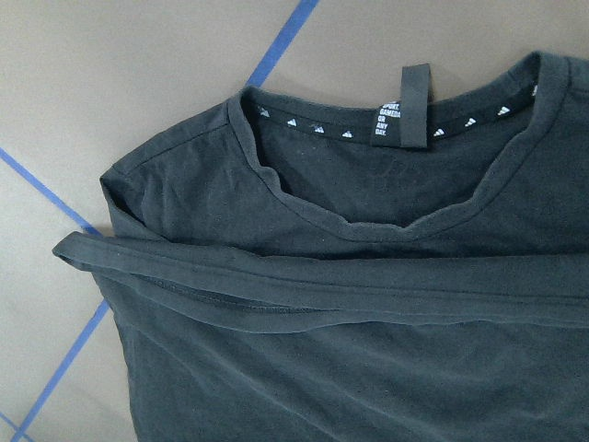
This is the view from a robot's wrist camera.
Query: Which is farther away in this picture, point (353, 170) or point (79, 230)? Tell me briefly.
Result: Looks like point (79, 230).
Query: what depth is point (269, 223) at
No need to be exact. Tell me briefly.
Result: Around 33 centimetres.
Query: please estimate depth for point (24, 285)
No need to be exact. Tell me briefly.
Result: The depth is 46 centimetres.
